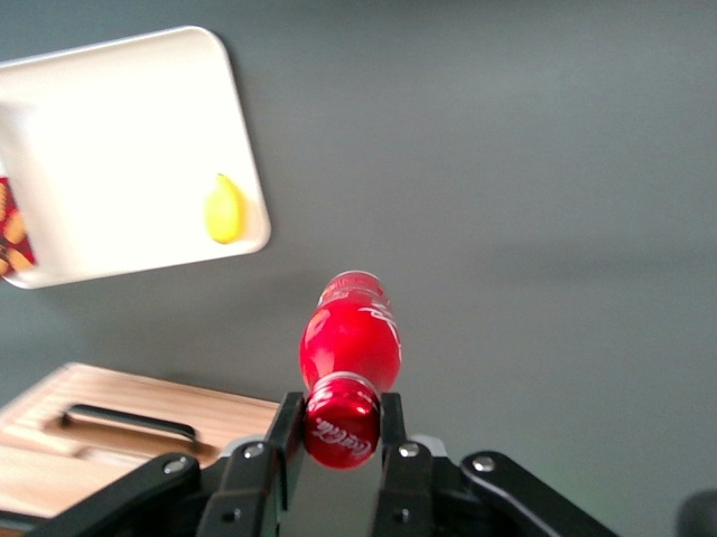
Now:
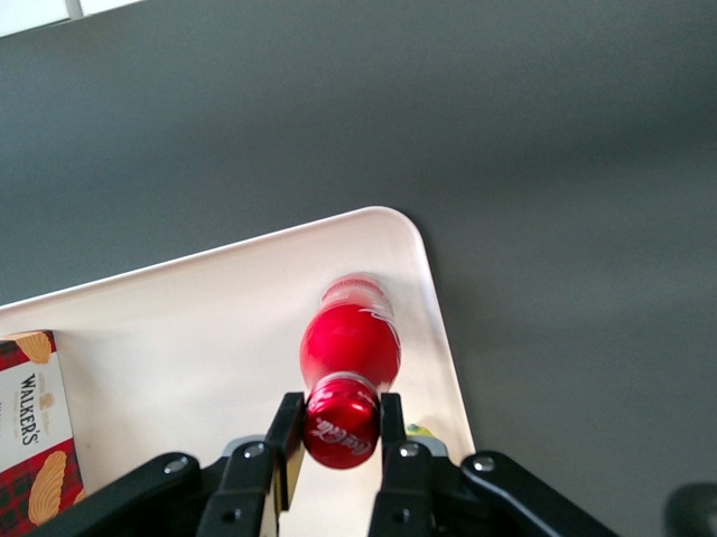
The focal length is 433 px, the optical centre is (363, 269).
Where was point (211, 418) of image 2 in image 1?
[98, 168]
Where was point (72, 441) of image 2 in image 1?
[5, 177]
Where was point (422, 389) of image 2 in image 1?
[232, 157]
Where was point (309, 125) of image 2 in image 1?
out of view
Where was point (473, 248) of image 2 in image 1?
[264, 63]
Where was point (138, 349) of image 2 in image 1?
[45, 117]
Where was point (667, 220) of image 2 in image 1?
[387, 55]
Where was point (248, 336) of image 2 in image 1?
[119, 113]
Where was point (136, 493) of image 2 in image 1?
on the gripper
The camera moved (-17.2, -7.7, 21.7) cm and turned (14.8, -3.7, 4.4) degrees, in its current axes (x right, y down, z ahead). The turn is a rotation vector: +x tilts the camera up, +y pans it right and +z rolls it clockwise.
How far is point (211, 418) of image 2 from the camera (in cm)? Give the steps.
Same point in image 1: (98, 168)
Lens distortion: small
With the camera's turn undone = (98, 168) rotated by (-14.8, 3.7, -4.4) degrees = (137, 301)
Shift in y = 301 − 418 = -117 px
Pixels from centre = 301 − 269 = 32 px
Depth = (focal length × move down − pixels from centre × move ahead) / shift = (433 × (-7.7) − 32 × 21.7) / (-117) = (-3334.1 − 694.4) / (-117) = -4028.5 / (-117) = 34.4 cm
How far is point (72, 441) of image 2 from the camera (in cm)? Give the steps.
Same point in image 1: (5, 177)
Lens distortion: small
With the camera's turn undone = (5, 177) rotated by (-14.8, 3.7, -4.4) degrees = (52, 317)
Shift in y = 317 − 441 = -124 px
Pixels from centre = 317 − 269 = 48 px
Depth = (focal length × move down − pixels from centre × move ahead) / shift = (433 × (-7.7) − 48 × 21.7) / (-124) = (-3334.1 − 1041.6) / (-124) = -4375.7 / (-124) = 35.3 cm
